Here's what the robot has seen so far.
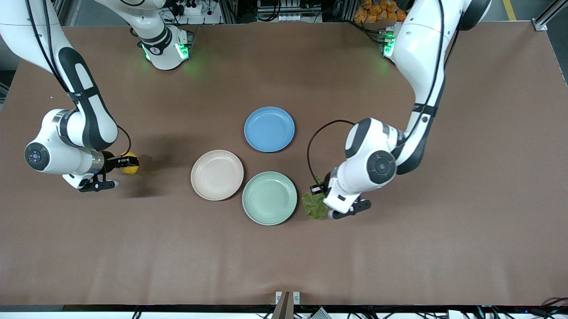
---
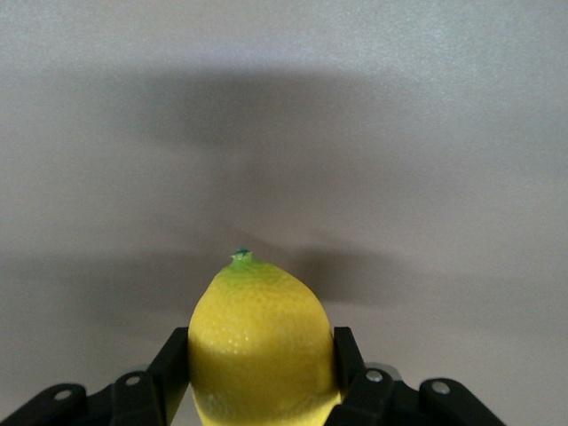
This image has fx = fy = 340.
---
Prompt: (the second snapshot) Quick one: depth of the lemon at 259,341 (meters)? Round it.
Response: approx. 0.12m

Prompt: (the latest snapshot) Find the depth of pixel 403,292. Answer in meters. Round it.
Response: approx. 0.19m

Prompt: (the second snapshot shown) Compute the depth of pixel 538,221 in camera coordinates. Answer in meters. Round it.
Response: approx. 0.17m

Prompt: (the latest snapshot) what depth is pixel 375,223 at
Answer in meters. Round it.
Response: approx. 0.18m

